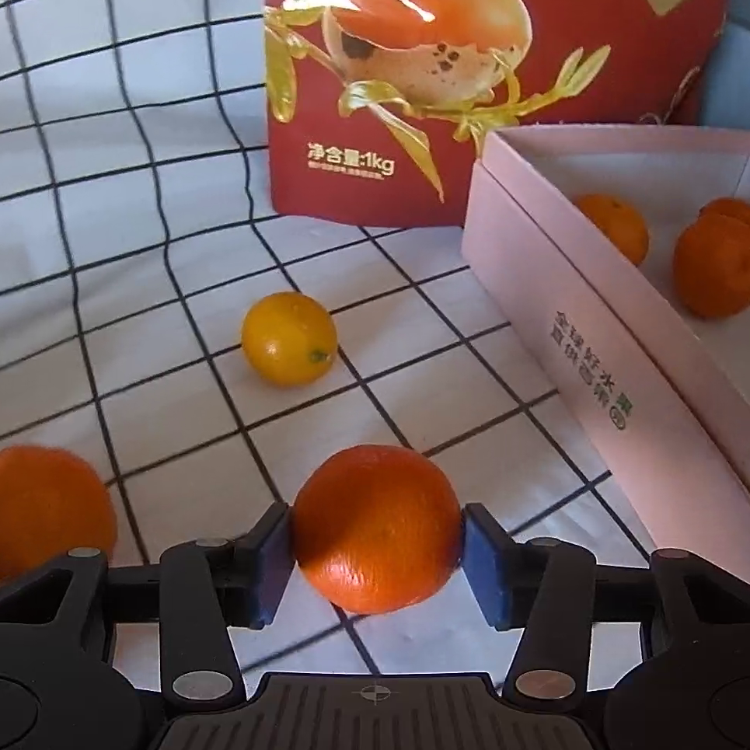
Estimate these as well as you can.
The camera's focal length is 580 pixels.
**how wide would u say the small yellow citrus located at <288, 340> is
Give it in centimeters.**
3.4 cm

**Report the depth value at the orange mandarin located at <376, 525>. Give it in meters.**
0.129 m

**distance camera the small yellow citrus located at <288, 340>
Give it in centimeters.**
19.7 cm

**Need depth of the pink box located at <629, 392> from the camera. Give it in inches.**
6.9 in

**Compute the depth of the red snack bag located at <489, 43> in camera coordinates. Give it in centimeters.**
21.0 cm

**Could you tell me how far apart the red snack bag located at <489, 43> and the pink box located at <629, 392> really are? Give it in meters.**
0.152 m

